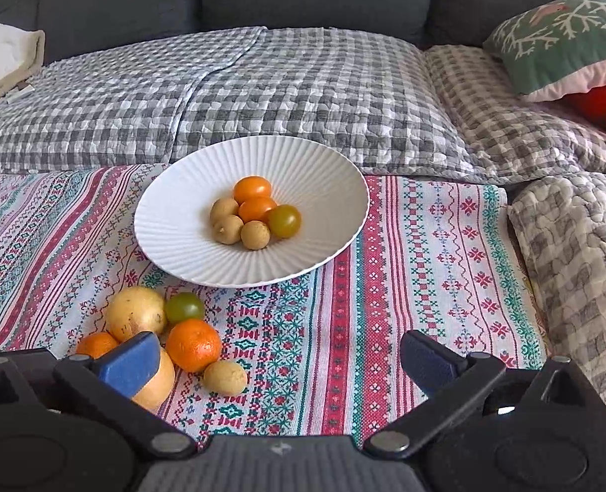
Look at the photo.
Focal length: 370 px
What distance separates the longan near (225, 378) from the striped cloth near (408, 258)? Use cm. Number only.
18.0
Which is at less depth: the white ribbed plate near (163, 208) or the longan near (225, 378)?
longan
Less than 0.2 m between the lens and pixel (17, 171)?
No.
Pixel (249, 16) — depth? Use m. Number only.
0.749
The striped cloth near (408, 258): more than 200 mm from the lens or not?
Yes.
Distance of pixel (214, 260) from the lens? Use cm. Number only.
29.8
